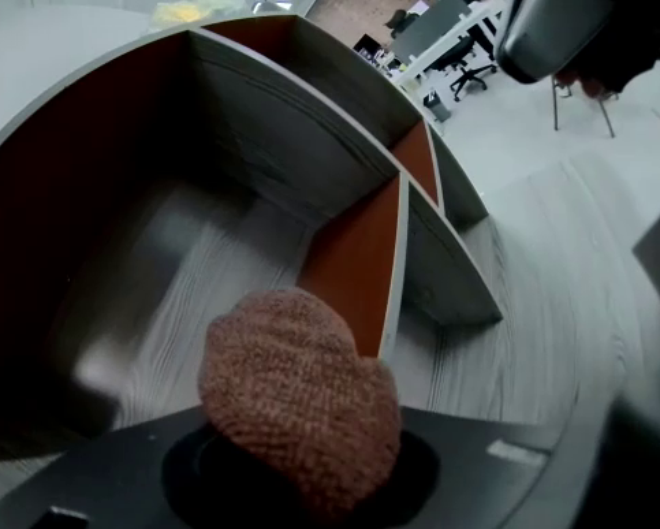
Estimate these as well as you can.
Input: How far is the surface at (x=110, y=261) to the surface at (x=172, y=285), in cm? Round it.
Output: About 6 cm apart.
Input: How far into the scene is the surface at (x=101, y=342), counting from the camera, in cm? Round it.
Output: The depth is 10 cm.
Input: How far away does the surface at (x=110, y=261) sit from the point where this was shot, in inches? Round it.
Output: 5 in or so.
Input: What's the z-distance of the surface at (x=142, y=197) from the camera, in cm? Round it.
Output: It's 15 cm away.
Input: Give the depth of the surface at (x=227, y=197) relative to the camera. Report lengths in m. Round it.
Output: About 0.21 m from the camera.
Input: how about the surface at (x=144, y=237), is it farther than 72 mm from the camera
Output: yes
